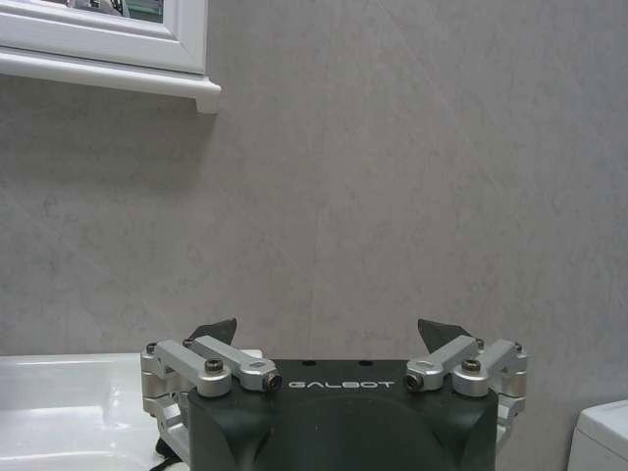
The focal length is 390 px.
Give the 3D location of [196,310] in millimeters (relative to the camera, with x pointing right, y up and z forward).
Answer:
(-171, -110, 576)

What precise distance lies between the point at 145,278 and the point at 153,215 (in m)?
0.093

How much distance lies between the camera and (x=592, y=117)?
0.704 m

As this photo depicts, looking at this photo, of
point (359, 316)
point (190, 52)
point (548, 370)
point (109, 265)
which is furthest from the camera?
point (548, 370)

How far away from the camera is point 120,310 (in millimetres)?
550

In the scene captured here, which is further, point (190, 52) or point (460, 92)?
point (460, 92)

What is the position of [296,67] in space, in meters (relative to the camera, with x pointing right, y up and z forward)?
(-0.019, 0.253, 0.562)

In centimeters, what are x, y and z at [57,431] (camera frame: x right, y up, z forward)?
(-32.2, -24.7, 48.1)

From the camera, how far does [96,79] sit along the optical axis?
1.359 feet

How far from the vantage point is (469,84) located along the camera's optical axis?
63.3cm

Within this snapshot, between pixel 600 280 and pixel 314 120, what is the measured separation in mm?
666

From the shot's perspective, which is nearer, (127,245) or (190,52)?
(190,52)

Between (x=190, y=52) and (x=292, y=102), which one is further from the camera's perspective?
(x=292, y=102)

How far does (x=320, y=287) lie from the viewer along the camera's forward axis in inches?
24.37

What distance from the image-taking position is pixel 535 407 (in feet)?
2.536

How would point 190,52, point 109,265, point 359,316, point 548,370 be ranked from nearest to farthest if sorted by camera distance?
point 190,52 < point 109,265 < point 359,316 < point 548,370

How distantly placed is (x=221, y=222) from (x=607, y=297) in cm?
79.0

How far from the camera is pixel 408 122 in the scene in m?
0.617

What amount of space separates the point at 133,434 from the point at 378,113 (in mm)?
572

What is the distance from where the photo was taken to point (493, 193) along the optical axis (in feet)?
2.210

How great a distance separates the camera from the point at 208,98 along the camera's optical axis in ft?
1.522

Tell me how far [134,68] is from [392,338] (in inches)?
21.87

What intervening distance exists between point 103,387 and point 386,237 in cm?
47.8
